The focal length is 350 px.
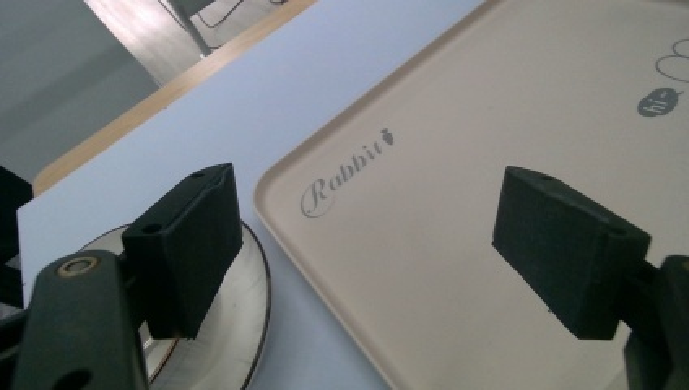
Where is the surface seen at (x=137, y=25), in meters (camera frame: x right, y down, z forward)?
(-1.459, -1.198, 2.461)

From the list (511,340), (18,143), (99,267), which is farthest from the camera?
(18,143)

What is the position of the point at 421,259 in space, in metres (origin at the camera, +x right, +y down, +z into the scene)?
(0.050, 0.042, 0.231)

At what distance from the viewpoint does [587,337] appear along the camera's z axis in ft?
0.26

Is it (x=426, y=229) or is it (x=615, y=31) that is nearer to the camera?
(x=426, y=229)

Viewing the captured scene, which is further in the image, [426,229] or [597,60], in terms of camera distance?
[597,60]

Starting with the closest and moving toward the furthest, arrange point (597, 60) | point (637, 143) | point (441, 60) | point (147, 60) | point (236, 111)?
point (637, 143), point (597, 60), point (441, 60), point (236, 111), point (147, 60)

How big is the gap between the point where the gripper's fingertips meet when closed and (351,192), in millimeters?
170

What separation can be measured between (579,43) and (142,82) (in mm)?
1763

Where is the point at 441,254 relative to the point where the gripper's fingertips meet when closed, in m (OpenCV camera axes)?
(0.058, 0.043, 0.122)

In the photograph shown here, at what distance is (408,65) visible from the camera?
0.33m

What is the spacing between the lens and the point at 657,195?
20.9 centimetres

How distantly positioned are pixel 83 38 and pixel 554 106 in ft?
5.66

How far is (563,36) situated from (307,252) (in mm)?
288

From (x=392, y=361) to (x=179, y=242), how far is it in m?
0.17

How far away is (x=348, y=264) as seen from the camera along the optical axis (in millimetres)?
245

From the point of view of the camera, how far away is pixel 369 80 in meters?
0.35

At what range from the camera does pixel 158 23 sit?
7.791 ft

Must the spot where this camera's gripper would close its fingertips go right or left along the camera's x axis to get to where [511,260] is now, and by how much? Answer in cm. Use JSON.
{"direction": "right", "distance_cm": 4.3}

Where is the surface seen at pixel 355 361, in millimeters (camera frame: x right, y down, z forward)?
(6, 99, 210)

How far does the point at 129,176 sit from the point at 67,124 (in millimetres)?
1497

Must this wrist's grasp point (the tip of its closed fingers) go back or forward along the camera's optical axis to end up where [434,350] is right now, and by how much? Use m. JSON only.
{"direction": "forward", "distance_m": 0.092}

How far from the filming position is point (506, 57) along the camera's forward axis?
312 millimetres

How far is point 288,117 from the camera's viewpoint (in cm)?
35.5

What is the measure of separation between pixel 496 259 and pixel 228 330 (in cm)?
17.5

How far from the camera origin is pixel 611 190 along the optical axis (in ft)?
0.72

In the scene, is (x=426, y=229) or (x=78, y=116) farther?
(x=78, y=116)
